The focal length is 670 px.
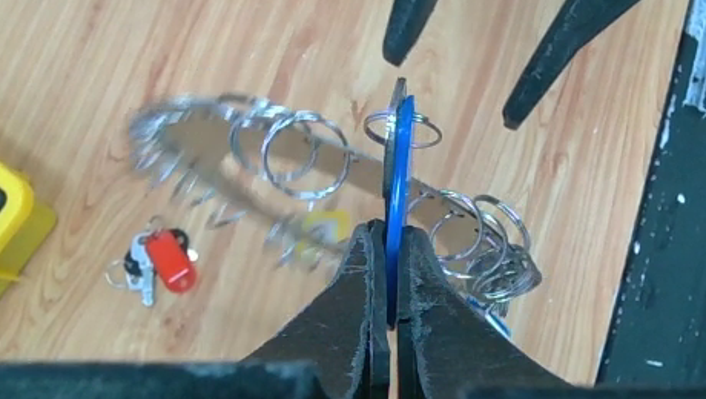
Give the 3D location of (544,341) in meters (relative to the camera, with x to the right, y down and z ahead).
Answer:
(0.121, 0.089, 0.417)

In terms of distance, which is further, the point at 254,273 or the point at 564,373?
the point at 254,273

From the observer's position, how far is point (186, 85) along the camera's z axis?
0.512 m

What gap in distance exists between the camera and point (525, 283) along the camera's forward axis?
42.4cm

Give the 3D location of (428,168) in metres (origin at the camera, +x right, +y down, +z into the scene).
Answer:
(0.053, -0.022, 0.458)

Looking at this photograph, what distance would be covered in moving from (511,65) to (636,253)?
0.508 ft

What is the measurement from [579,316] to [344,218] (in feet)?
0.550

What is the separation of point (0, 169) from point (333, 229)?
223 millimetres

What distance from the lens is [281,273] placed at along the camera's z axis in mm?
462

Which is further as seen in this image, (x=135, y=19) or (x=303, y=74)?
(x=135, y=19)

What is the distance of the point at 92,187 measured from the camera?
50.7cm

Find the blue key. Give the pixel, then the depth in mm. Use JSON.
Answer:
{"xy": [396, 180], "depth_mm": 129}

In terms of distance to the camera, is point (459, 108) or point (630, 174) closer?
point (630, 174)

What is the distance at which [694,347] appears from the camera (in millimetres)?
393

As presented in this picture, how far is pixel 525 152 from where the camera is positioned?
1.466ft

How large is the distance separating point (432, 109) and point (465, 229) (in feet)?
0.295

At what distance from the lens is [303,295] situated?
45.6 cm

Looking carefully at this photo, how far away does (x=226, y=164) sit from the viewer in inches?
19.29
